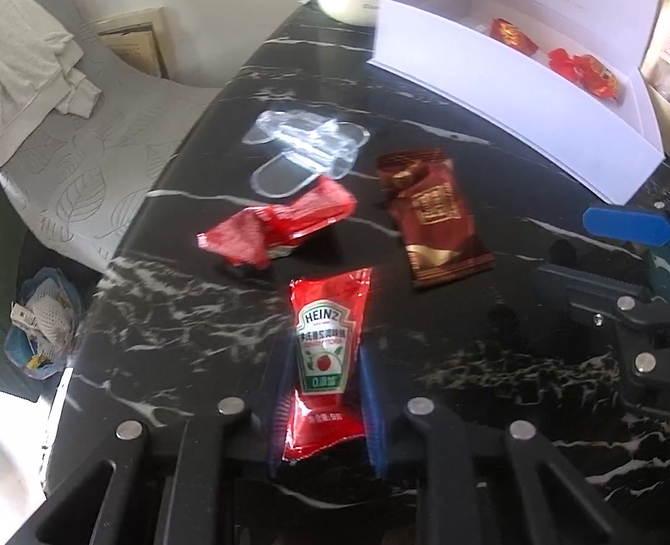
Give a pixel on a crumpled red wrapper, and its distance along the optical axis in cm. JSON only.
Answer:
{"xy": [283, 227], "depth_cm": 14.2}

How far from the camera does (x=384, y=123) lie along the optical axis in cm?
19.5

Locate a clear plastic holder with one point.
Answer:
(307,152)

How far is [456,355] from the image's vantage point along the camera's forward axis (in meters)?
0.132

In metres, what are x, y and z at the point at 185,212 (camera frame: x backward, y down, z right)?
(-0.159, -0.030, -0.077)

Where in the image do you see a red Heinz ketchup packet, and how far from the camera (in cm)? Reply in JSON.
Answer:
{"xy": [327, 315], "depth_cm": 12.1}

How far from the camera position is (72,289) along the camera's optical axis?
622 mm

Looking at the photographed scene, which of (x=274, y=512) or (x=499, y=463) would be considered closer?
(x=499, y=463)

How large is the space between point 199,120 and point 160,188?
6.2 centimetres

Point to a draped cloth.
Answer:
[7,56]

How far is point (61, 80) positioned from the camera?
0.442 metres

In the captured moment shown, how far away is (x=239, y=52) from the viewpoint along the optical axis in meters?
0.645

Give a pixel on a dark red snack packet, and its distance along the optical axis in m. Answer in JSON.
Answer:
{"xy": [434, 221], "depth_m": 0.149}

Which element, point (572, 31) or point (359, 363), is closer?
point (359, 363)

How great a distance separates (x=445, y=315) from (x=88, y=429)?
167 mm

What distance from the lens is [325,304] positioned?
0.404 feet

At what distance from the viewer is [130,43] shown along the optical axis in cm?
60.0

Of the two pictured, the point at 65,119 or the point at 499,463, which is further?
the point at 65,119

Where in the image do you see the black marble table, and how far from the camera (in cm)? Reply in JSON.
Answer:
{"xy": [475, 370], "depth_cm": 12.9}

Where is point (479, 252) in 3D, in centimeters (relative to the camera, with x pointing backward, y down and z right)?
(-15.0, -0.9, 6.9)

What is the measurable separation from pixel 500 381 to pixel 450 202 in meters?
0.084

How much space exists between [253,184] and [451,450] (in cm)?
13.8

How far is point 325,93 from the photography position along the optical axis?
0.208 m
